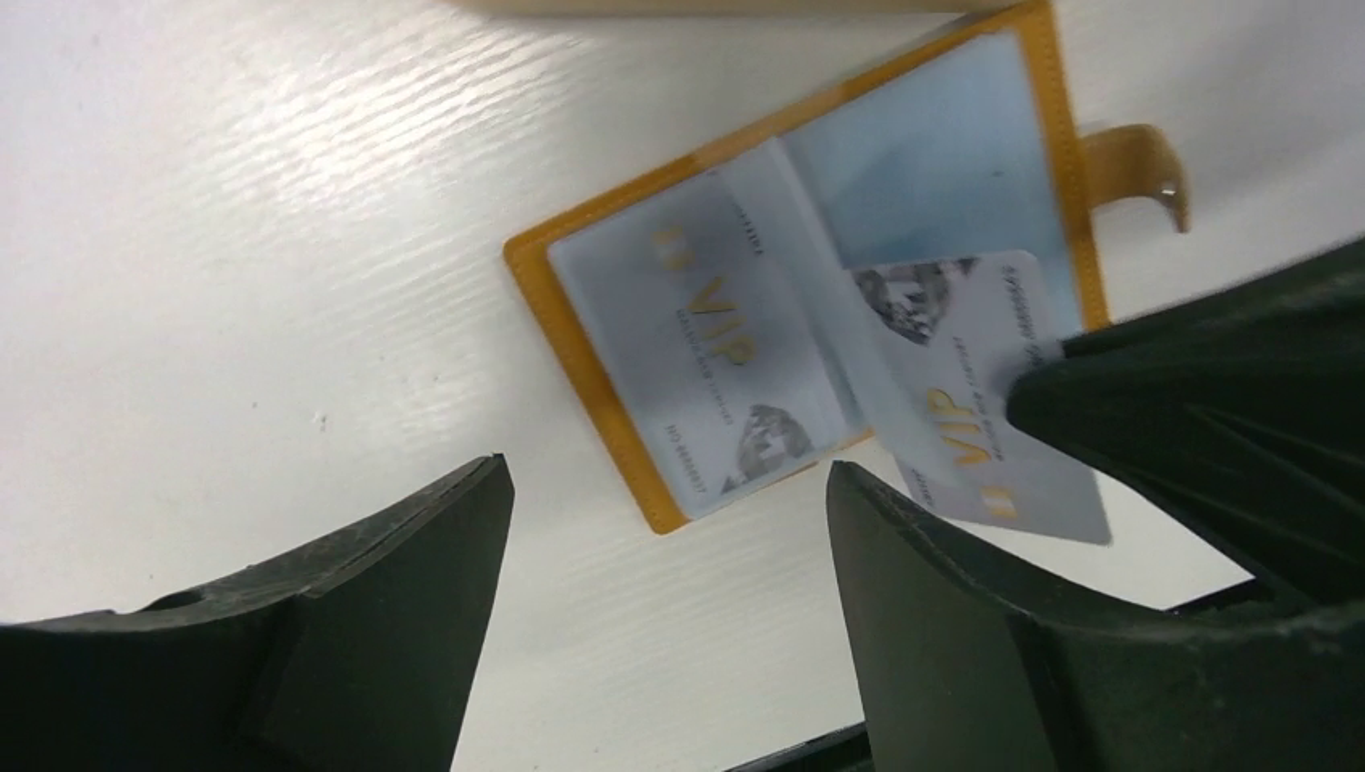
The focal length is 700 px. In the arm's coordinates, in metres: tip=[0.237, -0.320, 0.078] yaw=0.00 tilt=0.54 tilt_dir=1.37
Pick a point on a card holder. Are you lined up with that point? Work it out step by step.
Card holder: pixel (926, 164)
Going straight down, the gripper lands at: (654, 377)
Error right in the picture ≈ 0.078 m
Error up in the picture ≈ 0.059 m
Picture right, in the arm's axes = (cos(yaw), sin(yaw)) = (cos(0.00), sin(0.00)) = (1.000, 0.000)
Picture up, in the arm's axes = (-sin(yaw), cos(yaw)) = (0.000, 1.000)
Move = error right · picture right + error up · picture up = 0.078 · (1.000, 0.000) + 0.059 · (0.000, 1.000) = (0.078, 0.059) m
Goal = tip + move = (0.237, -0.320) + (0.078, 0.059) = (0.315, -0.261) m
Length of the move = √(0.078² + 0.059²) = 0.098 m
Lined up (within 0.02 m)? 0.098 ≥ 0.02, so no
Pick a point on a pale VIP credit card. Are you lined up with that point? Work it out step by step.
Pale VIP credit card: pixel (960, 309)
Going straight down, the gripper lands at: (654, 377)
Error right in the picture ≈ 0.064 m
Error up in the picture ≈ 0.031 m
Picture right, in the arm's axes = (cos(yaw), sin(yaw)) = (cos(0.00), sin(0.00)) = (1.000, 0.000)
Picture up, in the arm's axes = (-sin(yaw), cos(yaw)) = (0.000, 1.000)
Move = error right · picture right + error up · picture up = 0.064 · (1.000, 0.000) + 0.031 · (0.000, 1.000) = (0.064, 0.031) m
Goal = tip + move = (0.237, -0.320) + (0.064, 0.031) = (0.301, -0.289) m
Length of the move = √(0.064² + 0.031²) = 0.071 m
Lined up (within 0.02 m)? 0.071 ≥ 0.02, so no
